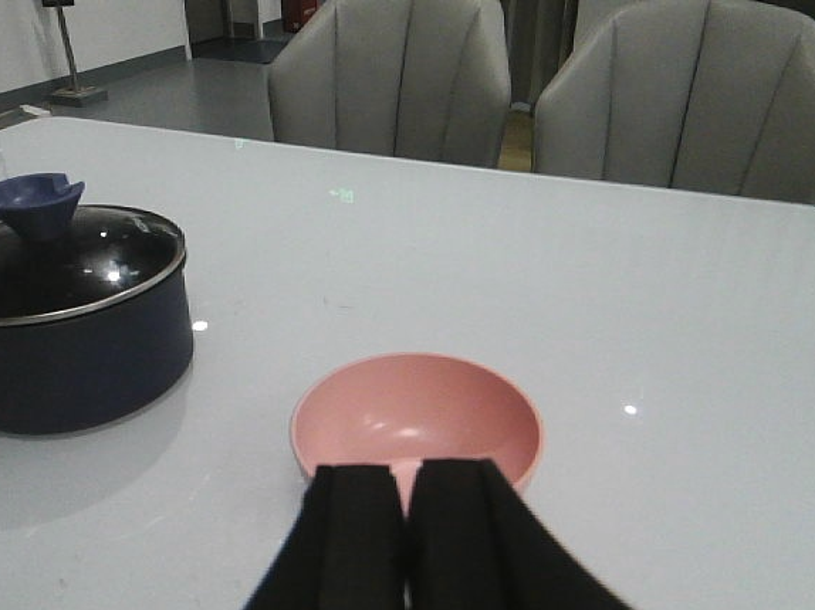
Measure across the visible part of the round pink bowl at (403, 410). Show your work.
Real size ~ 13.6 cm
Edges: (294, 448), (534, 409)
Size in the image = sqrt((534 - 294)**2 + (448 - 409)**2) = 243 px
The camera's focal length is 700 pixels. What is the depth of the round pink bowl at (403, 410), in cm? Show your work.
Distance = focal length * real size / size in the image = 700 * 13.6 / 243 = 39.2 cm
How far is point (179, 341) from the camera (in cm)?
48.6
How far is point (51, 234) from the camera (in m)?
0.45
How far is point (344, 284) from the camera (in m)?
0.63
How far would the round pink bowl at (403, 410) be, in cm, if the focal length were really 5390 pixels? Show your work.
Distance = focal length * real size / size in the image = 5390 * 13.6 / 243 = 301.7 cm
